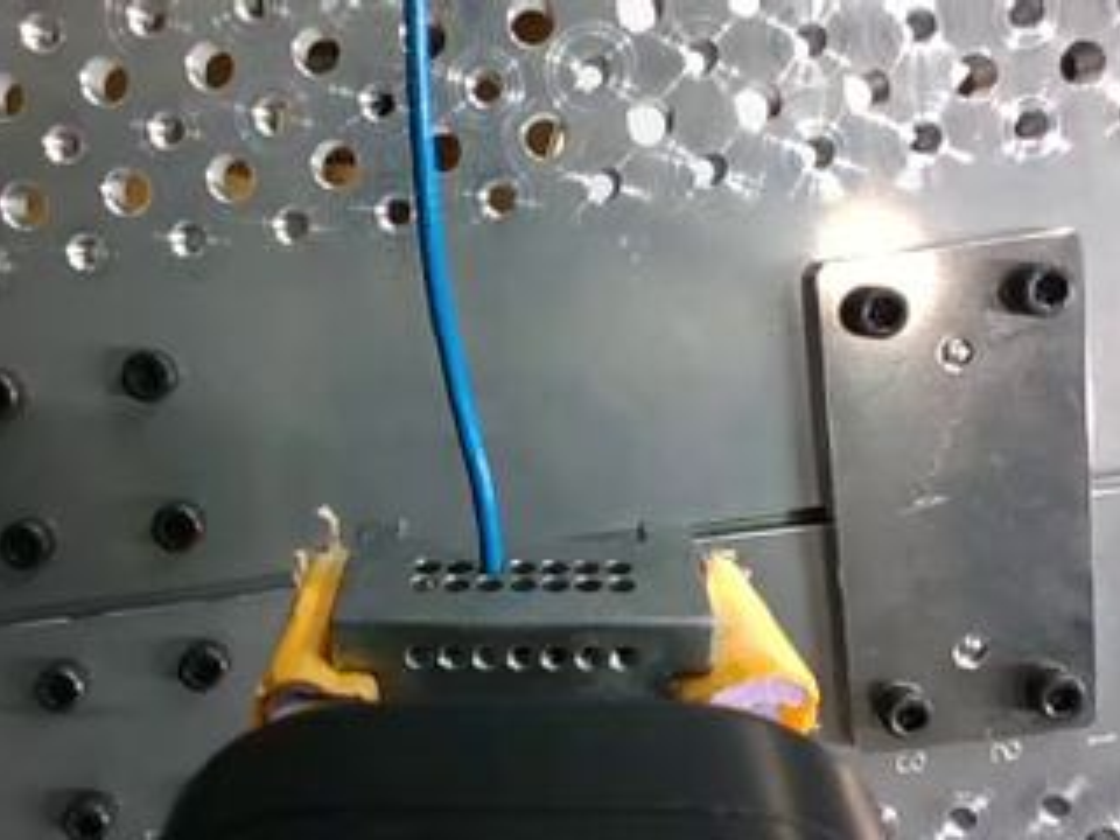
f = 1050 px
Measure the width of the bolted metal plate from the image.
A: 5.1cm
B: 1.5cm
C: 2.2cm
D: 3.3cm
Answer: A
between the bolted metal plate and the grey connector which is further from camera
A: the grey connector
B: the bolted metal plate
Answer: B
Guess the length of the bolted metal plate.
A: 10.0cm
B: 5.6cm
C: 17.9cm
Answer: A
